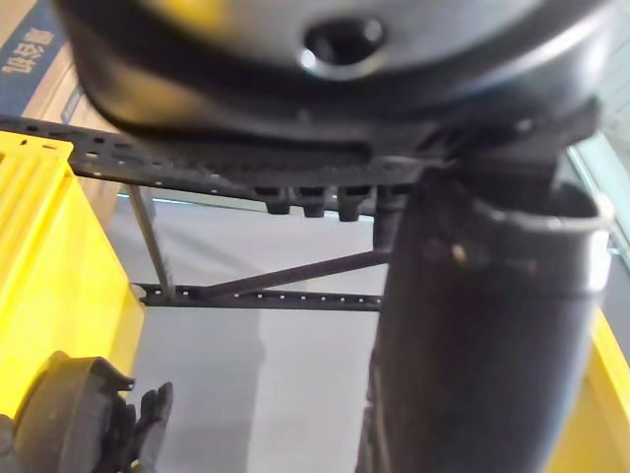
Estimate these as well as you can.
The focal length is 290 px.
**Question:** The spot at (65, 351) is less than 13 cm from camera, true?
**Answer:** no

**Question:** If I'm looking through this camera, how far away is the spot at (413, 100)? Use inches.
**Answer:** 2 in

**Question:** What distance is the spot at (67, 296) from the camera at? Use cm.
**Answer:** 31 cm

